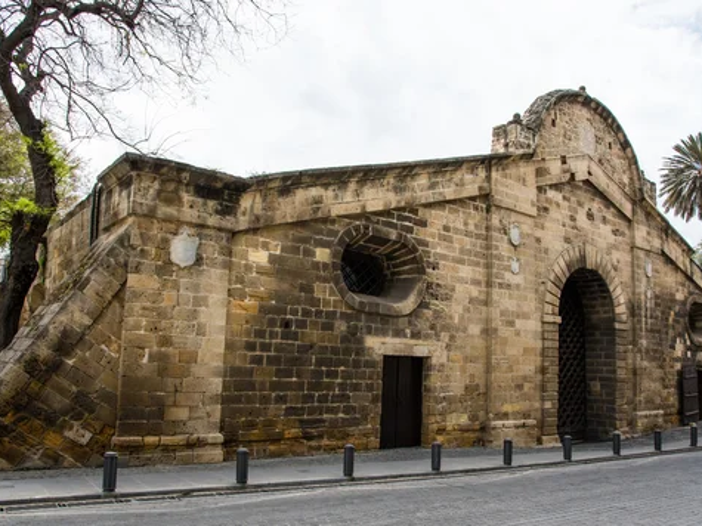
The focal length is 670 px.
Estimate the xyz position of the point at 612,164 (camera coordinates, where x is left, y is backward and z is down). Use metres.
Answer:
(-7.68, -19.42, -2.89)

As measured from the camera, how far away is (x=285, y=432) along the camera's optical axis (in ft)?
37.2

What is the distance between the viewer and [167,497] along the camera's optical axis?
332 inches

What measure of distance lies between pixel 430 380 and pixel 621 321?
7.71 metres

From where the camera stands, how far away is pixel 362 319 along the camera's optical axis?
1253 cm

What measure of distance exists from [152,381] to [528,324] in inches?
354

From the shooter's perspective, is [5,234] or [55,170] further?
[5,234]

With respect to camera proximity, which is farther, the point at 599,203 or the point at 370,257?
the point at 599,203

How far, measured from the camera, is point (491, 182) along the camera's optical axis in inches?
596

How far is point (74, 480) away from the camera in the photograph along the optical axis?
28.8ft

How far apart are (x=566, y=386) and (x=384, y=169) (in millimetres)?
9192

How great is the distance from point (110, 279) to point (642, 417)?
1518cm

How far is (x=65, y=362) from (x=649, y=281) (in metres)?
16.6

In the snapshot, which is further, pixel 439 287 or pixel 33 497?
pixel 439 287

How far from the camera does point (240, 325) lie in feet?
36.1

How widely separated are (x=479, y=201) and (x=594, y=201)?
499 cm

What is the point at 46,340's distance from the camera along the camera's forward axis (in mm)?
9474

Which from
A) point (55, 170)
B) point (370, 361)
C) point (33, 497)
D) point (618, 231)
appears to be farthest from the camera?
point (618, 231)

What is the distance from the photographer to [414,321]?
13.3 m

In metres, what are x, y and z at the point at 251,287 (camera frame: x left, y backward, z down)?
(1.65, -11.19, 0.41)

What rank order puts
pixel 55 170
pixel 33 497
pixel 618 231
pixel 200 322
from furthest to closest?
pixel 618 231 > pixel 55 170 > pixel 200 322 > pixel 33 497

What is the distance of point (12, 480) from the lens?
8560 mm

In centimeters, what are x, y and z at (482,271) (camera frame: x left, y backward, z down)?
(-295, -1488, 18)
